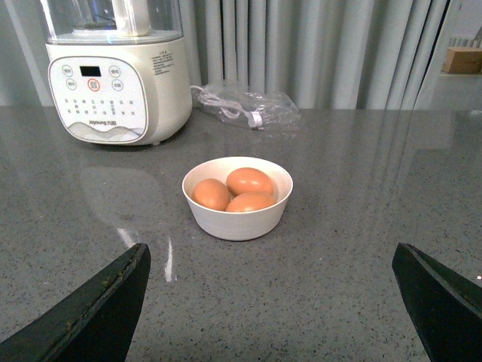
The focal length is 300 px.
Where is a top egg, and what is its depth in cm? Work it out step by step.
Pixel: (243, 180)
Endpoints: (226, 182), (272, 181)
Span in pixels = √((272 − 226)² + (182 − 181)²) = 46 px
Actual span ≈ 5.5 cm
Distance from the camera = focal length × actual span / span in pixels = 300 × 5.5 / 46 = 35.9 cm
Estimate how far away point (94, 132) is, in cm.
47.9
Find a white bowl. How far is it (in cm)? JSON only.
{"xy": [238, 226], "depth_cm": 29.3}
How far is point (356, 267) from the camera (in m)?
0.282
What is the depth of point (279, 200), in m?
0.336
